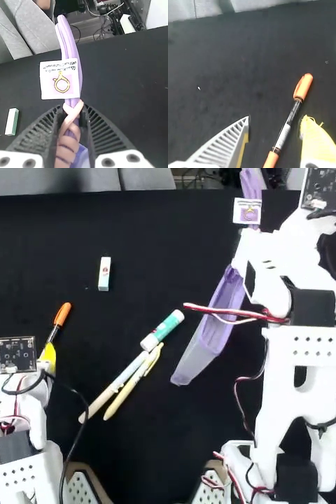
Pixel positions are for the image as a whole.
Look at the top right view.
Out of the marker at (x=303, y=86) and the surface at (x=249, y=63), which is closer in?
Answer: the marker at (x=303, y=86)
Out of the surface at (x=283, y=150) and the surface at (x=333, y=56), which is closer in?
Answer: the surface at (x=283, y=150)
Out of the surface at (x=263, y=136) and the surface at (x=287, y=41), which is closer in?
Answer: the surface at (x=263, y=136)
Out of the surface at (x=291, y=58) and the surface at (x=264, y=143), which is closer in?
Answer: the surface at (x=264, y=143)
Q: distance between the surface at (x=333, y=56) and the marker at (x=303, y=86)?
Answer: 2.8 inches
